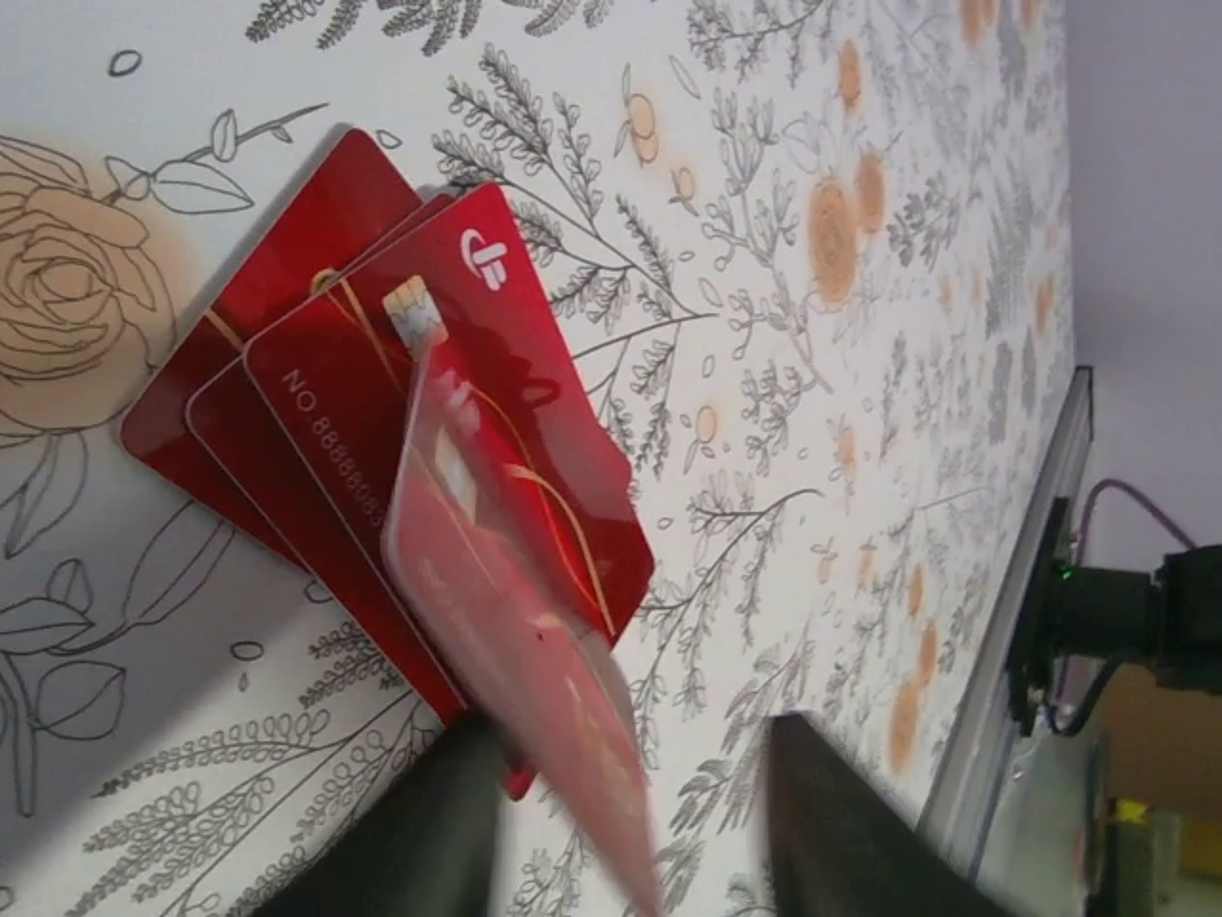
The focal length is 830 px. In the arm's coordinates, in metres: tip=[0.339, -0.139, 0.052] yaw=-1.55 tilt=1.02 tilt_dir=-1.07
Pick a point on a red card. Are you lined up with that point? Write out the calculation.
Red card: at (356, 201)
Spot straight below the gripper: (384, 689)
Error right in the image ≈ -0.005 m
Error up in the image ≈ 0.070 m
Image right, in the arm's axes = (cos(yaw), sin(yaw)) = (cos(-1.55), sin(-1.55)) = (0.021, -1.000)
Image up, in the arm's axes = (-sin(yaw), cos(yaw)) = (1.000, 0.021)
Move = error right × image right + error up × image up = -0.005 × (0.021, -1.000) + 0.070 × (1.000, 0.021) = (0.070, 0.006) m
Target = tip + move = (0.339, -0.139) + (0.070, 0.006) = (0.409, -0.133) m
Distance to move = √(0.070² + 0.006²) = 0.070 m
Lined up (within 0.02 m)? 0.070 ≥ 0.02, so no
